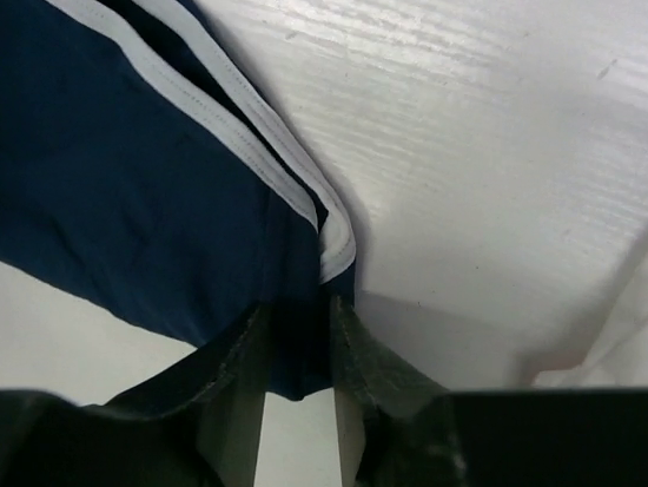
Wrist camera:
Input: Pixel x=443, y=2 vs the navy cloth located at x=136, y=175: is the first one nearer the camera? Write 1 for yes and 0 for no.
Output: 1
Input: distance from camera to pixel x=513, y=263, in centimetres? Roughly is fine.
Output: 14
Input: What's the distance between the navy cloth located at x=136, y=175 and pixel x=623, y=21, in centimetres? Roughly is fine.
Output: 15
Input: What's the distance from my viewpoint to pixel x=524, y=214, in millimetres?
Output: 130
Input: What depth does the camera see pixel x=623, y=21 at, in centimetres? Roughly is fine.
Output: 11
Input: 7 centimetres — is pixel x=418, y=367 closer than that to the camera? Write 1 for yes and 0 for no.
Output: 0
